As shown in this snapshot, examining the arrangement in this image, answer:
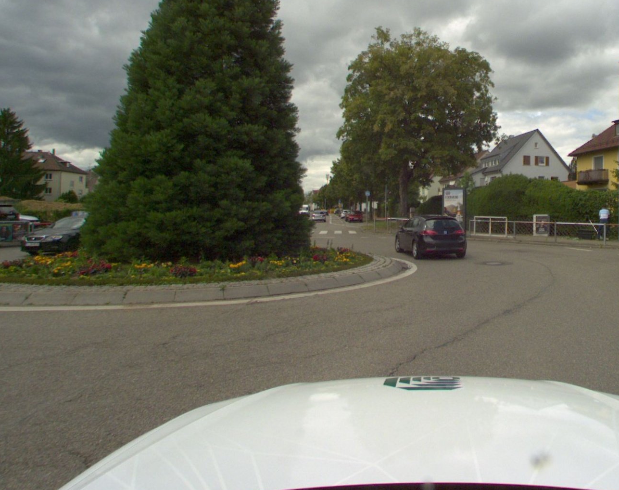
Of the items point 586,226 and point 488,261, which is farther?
point 586,226

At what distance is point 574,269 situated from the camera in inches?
440

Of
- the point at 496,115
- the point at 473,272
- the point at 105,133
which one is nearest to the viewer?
the point at 473,272

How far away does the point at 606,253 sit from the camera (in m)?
15.0

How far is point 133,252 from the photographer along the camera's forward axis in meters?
11.6

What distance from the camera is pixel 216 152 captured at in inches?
480

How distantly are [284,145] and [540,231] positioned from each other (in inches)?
632

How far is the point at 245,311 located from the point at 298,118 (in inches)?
291

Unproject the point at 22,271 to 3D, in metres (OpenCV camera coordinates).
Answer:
(-5.67, 0.46, 11.28)

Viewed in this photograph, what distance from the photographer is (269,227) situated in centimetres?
1213

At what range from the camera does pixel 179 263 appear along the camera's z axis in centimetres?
1192

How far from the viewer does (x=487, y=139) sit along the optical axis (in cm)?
3460

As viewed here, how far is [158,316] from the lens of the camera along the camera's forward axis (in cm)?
755

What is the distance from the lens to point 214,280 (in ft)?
31.6

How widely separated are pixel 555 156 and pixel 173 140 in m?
58.5

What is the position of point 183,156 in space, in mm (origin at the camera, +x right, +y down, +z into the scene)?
(-2843, -2093, 11826)

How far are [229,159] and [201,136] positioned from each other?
2.73 ft

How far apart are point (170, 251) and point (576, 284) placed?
9.95 m

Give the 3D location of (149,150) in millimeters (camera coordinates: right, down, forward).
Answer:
(-3462, -2161, 11494)

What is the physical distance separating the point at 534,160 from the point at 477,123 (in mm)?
26790

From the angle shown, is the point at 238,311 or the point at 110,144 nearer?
the point at 238,311

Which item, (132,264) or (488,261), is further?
(488,261)

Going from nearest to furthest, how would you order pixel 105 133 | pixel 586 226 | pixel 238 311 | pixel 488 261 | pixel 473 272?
pixel 238 311, pixel 473 272, pixel 105 133, pixel 488 261, pixel 586 226
